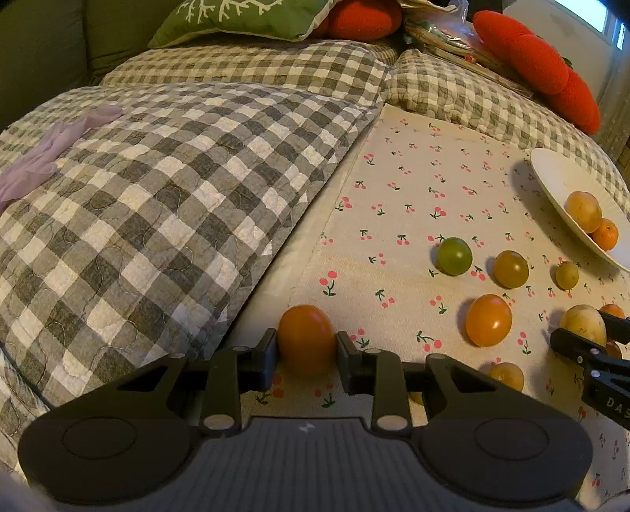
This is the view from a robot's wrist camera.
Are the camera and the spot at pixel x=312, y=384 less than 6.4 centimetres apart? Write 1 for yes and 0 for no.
0

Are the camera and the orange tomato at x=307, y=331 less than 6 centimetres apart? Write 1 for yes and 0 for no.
0

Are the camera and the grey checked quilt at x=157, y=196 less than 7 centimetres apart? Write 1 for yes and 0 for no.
0

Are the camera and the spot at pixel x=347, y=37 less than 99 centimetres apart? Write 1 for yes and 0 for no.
1

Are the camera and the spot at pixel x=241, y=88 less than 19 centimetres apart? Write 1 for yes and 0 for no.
0

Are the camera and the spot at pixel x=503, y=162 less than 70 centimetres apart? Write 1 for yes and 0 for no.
1

